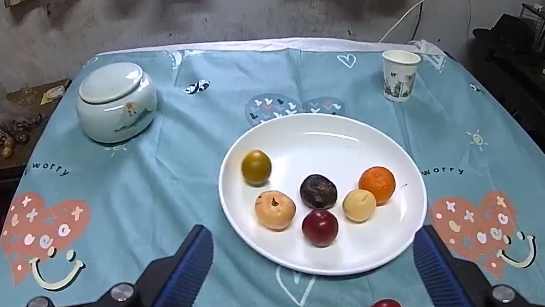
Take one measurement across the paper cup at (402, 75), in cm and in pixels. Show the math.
Actual size ~ 5.8 cm
Opposite edges: (383, 75), (415, 75)
Size in the image = 415 - 383 = 32 px
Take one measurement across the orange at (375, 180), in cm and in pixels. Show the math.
Actual size ~ 4.5 cm
Opposite edges: (365, 170), (391, 195)
Size in the image = sqrt((391 - 365)**2 + (195 - 170)**2) = 36 px
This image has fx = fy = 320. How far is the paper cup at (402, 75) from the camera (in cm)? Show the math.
Distance = focal length * actual size / size in the image = 320 * 5.8 / 32 = 58.0 cm
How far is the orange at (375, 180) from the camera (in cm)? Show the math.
Distance = focal length * actual size / size in the image = 320 * 4.5 / 36 = 40.0 cm
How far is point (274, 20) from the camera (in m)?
1.12
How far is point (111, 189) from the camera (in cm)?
35.4
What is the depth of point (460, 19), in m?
1.25
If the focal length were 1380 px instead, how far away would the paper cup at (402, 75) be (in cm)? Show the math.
Distance = focal length * actual size / size in the image = 1380 * 5.8 / 32 = 250.1 cm
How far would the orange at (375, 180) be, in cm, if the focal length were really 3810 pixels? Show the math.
Distance = focal length * actual size / size in the image = 3810 * 4.5 / 36 = 476.2 cm
